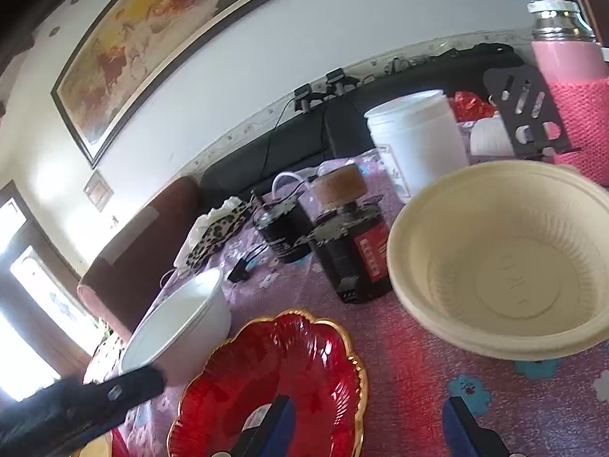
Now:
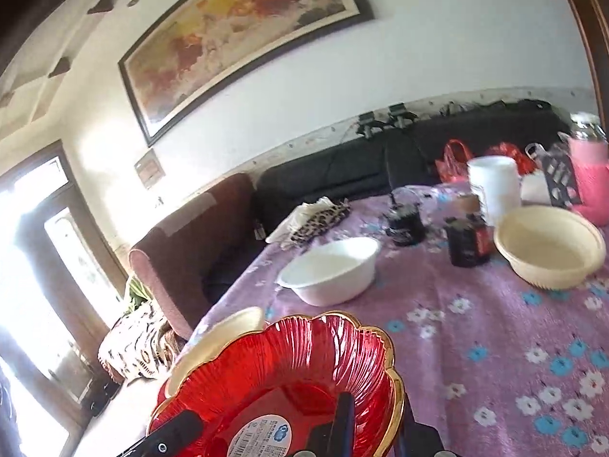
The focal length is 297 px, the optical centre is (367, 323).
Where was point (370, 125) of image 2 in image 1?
[307, 99]
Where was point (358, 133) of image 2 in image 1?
[296, 110]
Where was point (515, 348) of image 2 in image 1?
out of view
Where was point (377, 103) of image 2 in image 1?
[313, 75]
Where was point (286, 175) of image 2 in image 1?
[226, 171]
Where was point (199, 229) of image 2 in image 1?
[143, 248]
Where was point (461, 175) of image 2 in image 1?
hidden
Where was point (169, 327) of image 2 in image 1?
hidden
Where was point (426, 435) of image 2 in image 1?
on the gripper
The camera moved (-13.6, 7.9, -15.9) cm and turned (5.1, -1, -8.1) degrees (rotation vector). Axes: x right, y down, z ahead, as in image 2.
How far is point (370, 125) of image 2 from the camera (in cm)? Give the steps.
Same point in image 1: (307, 99)
Lens distortion: too large to triangulate
Depth ≈ 134.1 cm
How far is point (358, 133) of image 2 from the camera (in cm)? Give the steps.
Same point in image 1: (296, 110)
Lens distortion: too large to triangulate
Depth ≈ 141.4 cm
